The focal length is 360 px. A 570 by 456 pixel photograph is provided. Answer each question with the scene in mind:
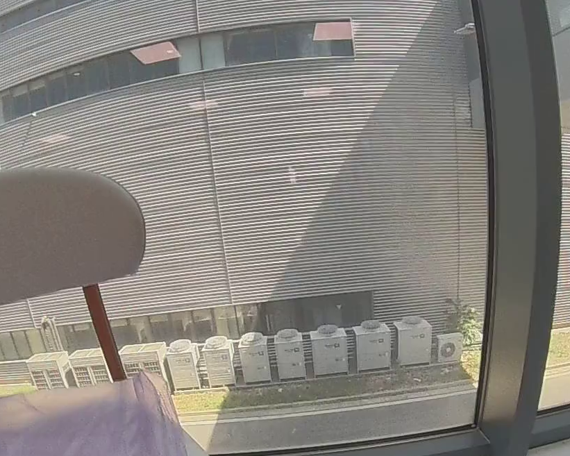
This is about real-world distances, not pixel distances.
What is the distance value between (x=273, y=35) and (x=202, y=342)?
695mm

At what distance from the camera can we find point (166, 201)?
0.77 metres

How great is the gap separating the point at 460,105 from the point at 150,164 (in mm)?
683

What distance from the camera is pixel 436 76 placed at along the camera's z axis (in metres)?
0.75

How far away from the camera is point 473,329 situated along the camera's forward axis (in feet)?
2.58

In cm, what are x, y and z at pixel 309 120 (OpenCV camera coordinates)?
(5.0, -22.4, 75.6)

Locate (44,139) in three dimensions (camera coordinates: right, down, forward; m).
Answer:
(-0.548, -0.227, 0.759)

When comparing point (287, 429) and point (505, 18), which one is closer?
point (505, 18)

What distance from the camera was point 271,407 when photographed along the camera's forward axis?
80.5 centimetres

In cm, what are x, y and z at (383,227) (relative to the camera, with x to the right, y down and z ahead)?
(21.2, -0.5, 77.3)

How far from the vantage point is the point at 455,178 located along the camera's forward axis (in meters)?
0.76

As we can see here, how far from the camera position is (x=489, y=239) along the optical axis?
2.540 ft

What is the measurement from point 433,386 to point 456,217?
41.7cm

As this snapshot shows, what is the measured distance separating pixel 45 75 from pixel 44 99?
59mm

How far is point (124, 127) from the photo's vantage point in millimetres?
763

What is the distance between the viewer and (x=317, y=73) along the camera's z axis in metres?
0.76

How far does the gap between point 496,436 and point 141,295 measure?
0.94 m

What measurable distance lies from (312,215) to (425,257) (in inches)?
10.63

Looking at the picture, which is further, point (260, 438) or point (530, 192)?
point (260, 438)

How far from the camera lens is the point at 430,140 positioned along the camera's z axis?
758 millimetres
